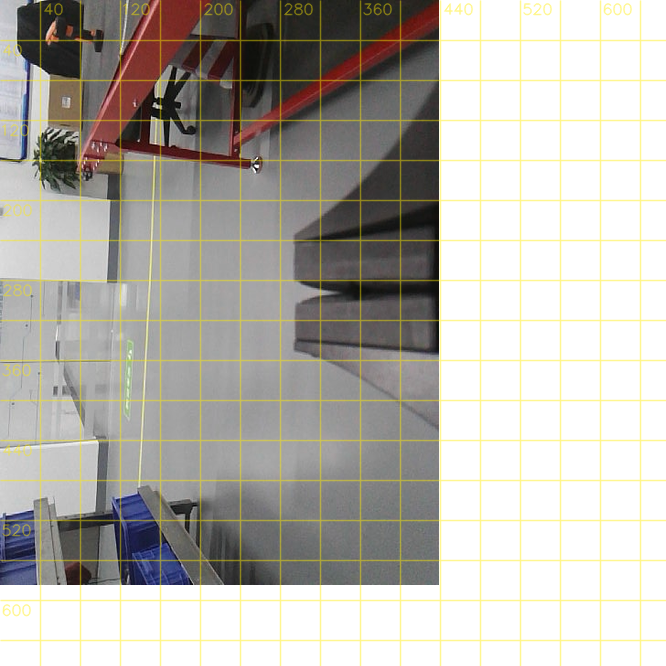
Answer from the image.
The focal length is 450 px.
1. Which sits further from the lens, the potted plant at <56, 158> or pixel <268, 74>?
The potted plant at <56, 158>.
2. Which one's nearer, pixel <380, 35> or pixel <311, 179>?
Pixel <380, 35>.
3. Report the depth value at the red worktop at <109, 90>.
1.45 meters.
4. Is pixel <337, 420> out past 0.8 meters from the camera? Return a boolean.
True
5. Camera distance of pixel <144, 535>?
2.15 meters.
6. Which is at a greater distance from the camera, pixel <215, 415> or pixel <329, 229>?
Pixel <215, 415>.
